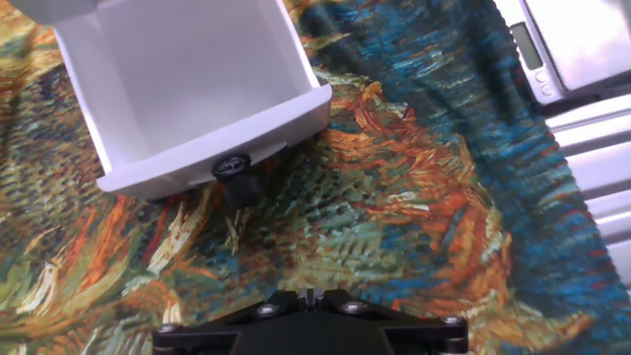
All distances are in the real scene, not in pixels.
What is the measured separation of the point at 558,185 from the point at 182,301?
0.33 m

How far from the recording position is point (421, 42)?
0.40 m

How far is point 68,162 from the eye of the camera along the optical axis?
0.39 metres

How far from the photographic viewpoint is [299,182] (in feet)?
1.26

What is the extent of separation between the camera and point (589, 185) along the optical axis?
1.249ft

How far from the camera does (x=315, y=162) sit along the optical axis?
38.8cm

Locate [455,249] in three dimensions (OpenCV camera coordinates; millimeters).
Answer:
(115, 64, 374)

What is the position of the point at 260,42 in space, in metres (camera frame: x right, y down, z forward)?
(-0.052, -0.118, 0.403)

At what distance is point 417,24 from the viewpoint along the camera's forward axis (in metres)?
0.41

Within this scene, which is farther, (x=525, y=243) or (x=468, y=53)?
(x=468, y=53)

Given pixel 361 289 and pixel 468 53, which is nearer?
pixel 361 289

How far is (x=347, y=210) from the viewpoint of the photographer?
0.38 metres

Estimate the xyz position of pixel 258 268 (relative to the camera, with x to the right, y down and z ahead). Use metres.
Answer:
(-0.050, 0.080, 0.374)

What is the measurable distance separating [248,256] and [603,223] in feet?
0.98

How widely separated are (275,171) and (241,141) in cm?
8.9

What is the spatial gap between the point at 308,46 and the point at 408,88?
98mm

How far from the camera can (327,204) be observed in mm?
382

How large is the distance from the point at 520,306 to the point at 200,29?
364 millimetres

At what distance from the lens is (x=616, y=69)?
387 mm

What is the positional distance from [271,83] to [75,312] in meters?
0.25
